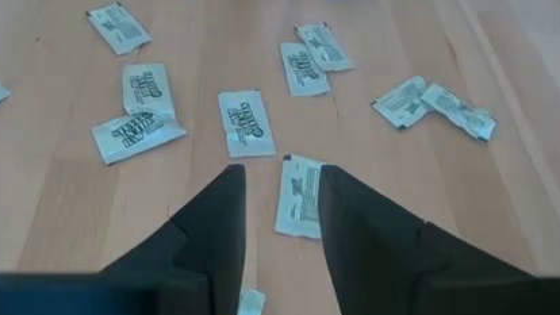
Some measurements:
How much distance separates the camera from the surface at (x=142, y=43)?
364mm.
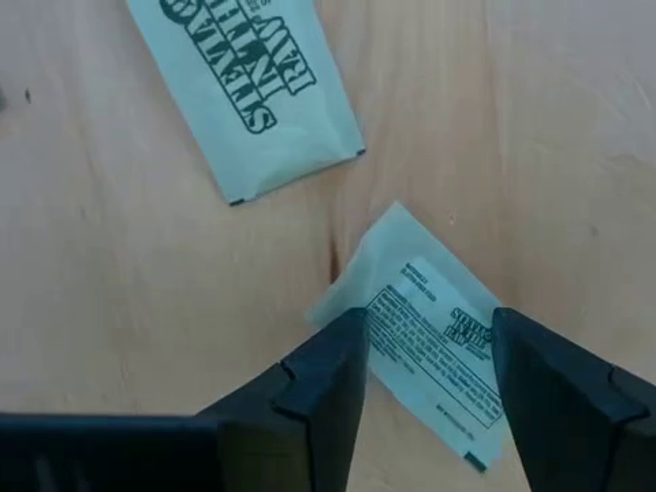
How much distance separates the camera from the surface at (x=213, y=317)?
98mm.
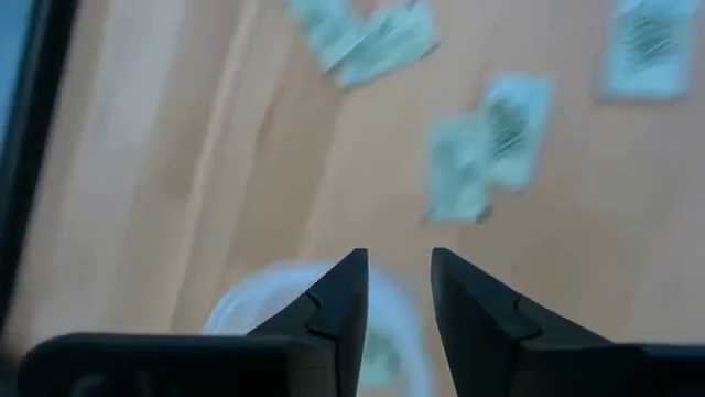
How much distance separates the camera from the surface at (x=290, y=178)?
238mm.
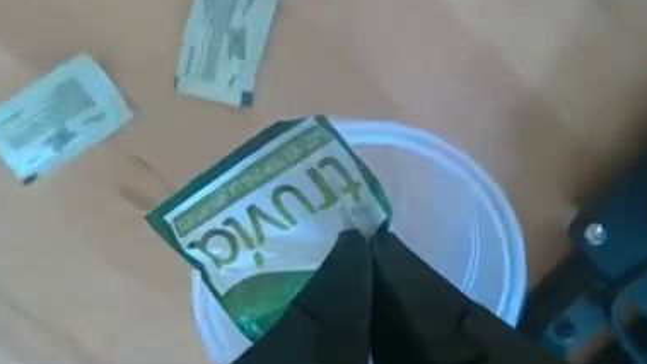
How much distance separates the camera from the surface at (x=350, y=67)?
243mm.
